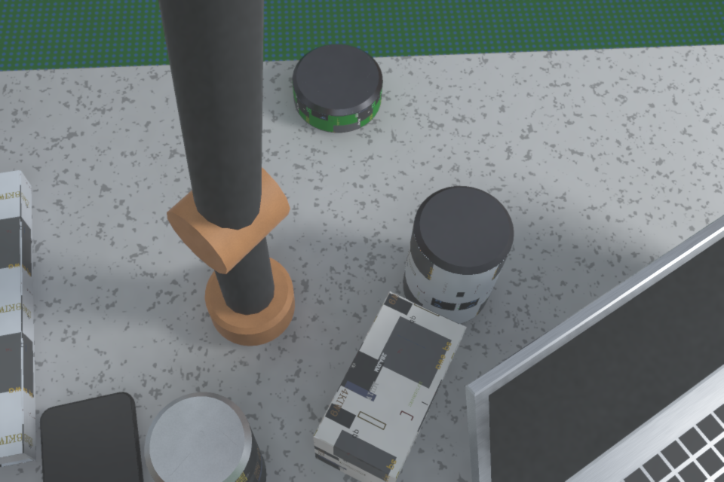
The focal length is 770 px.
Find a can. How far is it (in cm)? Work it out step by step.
Location: (457, 251)
Edge pixels: (413, 230), (500, 270)
Apparent size = √((500 − 413)² + (270 − 230)²) = 96 px
Actual size ≈ 6.9 cm
Distance from the camera = focal length × actual size / apparent size = 770 × 6.9 / 96 = 55.3 cm
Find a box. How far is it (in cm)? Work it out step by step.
Location: (388, 392)
Edge pixels: (347, 474), (425, 308)
Apparent size = √((425 − 347)² + (474 − 308)²) = 183 px
Actual size ≈ 13.5 cm
Distance from the camera = focal length × actual size / apparent size = 770 × 13.5 / 183 = 56.8 cm
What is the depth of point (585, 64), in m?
0.775
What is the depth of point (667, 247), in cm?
68.2
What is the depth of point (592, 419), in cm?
51.6
